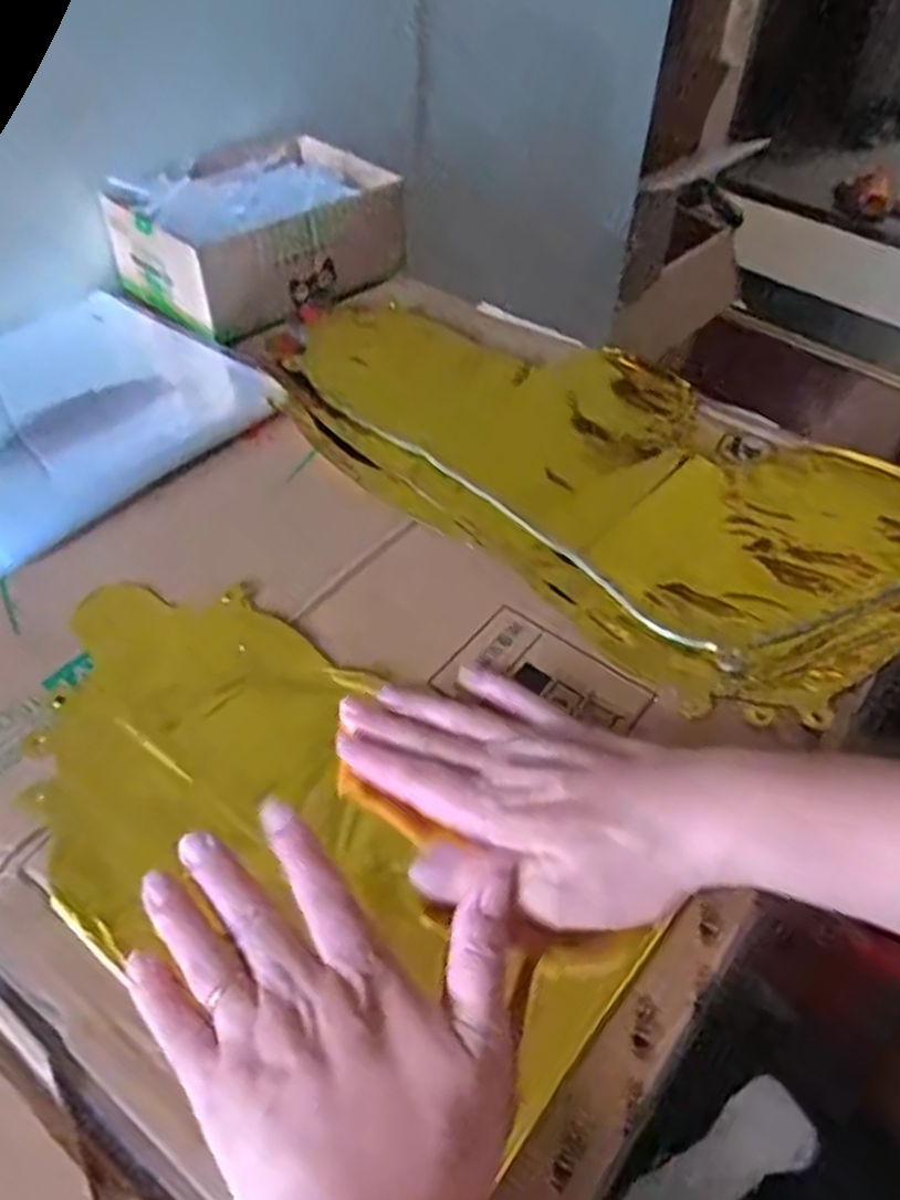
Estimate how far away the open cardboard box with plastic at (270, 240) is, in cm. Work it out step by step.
Edge pixels: (116, 272), (403, 195)
True size ≈ 21.6 cm
Apparent size = √((403 - 116)² + (272 - 195)²) = 297 px
Focal length ≈ 870 px
Depth = focal length · true size / apparent size = 870 · 21.6 / 297 = 63.3 cm
